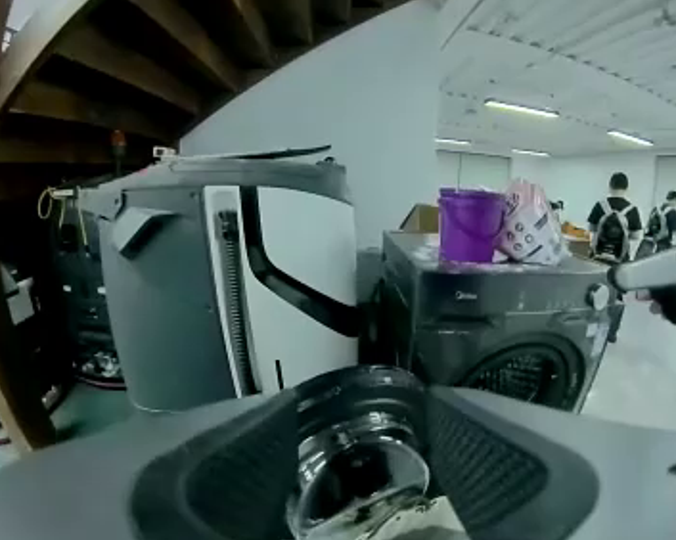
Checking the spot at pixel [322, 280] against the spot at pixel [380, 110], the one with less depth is the spot at pixel [322, 280].
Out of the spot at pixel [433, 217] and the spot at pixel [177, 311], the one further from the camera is the spot at pixel [433, 217].
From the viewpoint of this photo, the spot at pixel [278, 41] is 145.9 centimeters away.
